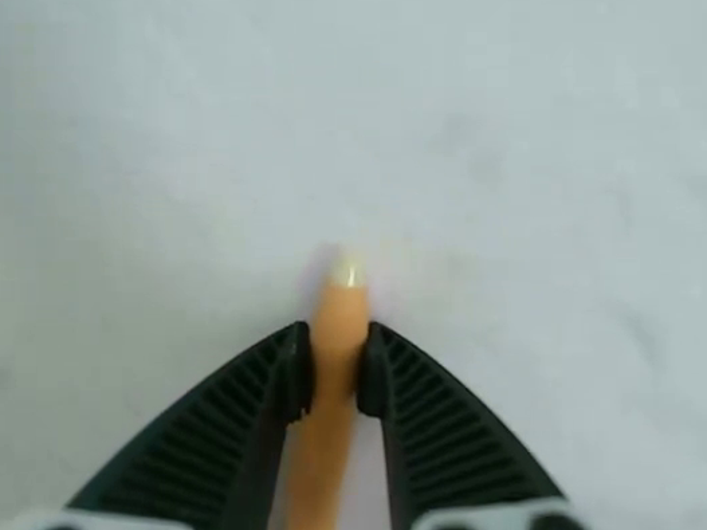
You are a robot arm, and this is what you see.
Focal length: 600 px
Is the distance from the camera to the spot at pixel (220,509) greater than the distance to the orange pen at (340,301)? no
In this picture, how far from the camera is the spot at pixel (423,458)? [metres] I'd say 0.10 m.
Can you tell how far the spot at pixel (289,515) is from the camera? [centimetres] The depth is 15 cm.
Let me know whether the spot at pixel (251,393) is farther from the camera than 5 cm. yes
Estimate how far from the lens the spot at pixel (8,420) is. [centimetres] 16 cm, roughly.
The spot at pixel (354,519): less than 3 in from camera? no
